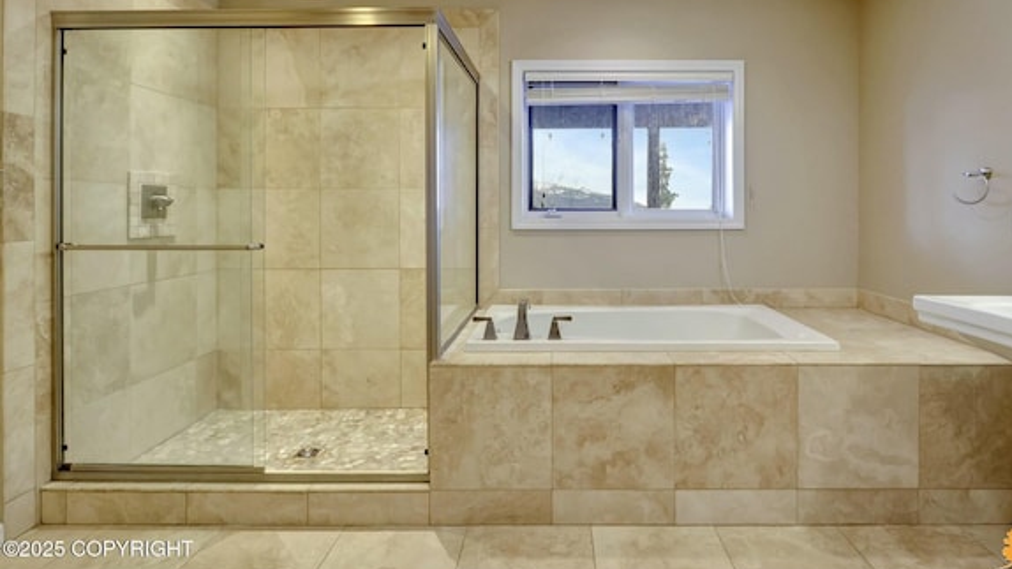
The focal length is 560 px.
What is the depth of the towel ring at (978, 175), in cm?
215.6
